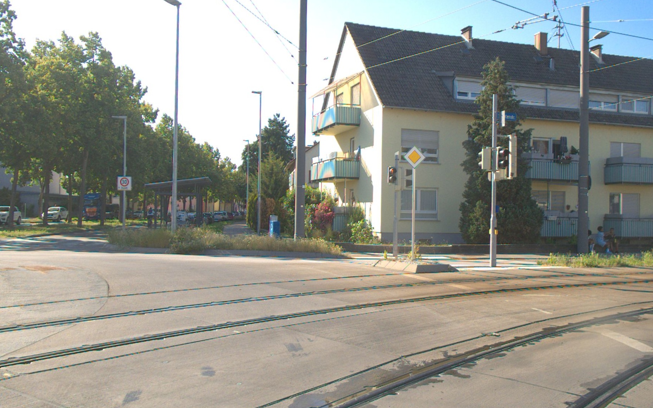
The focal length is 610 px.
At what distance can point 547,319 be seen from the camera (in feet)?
28.2

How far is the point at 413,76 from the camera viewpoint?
1270 inches

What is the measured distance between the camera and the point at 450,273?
14.4 m

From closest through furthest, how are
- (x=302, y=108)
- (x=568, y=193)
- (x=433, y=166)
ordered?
(x=302, y=108), (x=433, y=166), (x=568, y=193)

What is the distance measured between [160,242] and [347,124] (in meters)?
13.7

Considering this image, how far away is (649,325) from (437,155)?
2308 centimetres

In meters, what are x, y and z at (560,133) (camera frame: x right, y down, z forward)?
(12.72, -3.63, 32.93)

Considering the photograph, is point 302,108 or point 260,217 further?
point 260,217

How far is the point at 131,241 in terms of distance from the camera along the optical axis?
23.8 m

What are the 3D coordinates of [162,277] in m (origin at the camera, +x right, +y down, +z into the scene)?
(-3.21, 1.37, 12.02)

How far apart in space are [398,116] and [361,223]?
6.24 m

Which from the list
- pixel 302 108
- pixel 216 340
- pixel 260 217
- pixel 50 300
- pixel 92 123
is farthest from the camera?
pixel 92 123

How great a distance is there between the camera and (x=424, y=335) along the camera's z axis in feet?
24.0

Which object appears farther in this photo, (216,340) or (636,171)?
(636,171)

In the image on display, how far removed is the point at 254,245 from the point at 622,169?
21988mm

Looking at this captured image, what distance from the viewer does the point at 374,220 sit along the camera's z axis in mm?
30911

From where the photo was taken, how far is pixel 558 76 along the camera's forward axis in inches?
1423

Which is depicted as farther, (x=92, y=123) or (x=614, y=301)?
(x=92, y=123)

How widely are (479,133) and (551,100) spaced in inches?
324

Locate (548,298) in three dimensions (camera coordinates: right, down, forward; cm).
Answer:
(391, 159, 1068)

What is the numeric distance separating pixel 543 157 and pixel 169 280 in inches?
959

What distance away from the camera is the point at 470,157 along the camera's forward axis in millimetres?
27063

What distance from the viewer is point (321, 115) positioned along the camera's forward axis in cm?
3542
